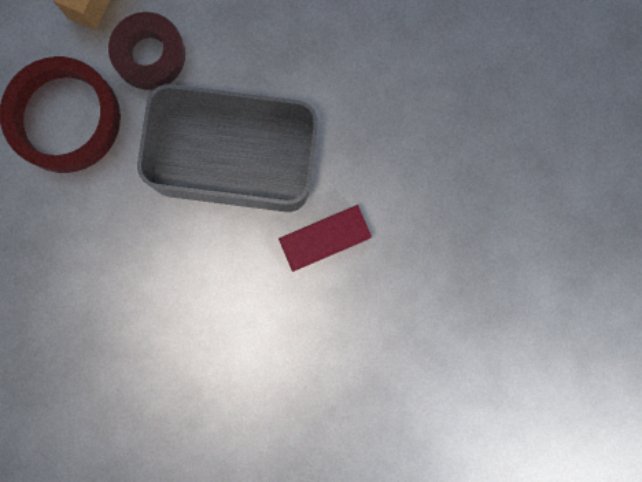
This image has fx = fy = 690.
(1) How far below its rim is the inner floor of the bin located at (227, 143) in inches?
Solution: 2.1
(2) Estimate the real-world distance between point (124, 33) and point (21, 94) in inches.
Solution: 4.1
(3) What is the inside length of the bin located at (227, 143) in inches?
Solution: 5.3
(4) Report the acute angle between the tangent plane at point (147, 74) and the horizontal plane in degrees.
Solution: 1
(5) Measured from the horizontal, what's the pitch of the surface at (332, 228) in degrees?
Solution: 0
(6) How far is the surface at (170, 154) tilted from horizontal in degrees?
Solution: 0
